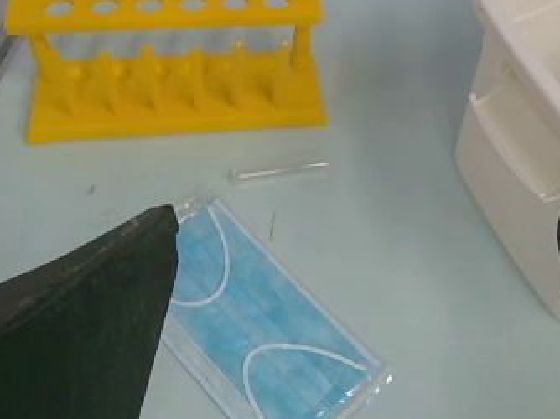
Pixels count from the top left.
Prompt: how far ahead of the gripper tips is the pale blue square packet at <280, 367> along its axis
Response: Estimated 8.1 centimetres.

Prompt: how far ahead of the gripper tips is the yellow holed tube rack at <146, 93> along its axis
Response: Estimated 29.6 centimetres.

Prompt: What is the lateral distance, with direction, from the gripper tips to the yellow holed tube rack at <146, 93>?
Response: 18.4 centimetres to the left, roughly.

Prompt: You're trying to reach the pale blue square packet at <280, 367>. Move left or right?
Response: Looks like left.

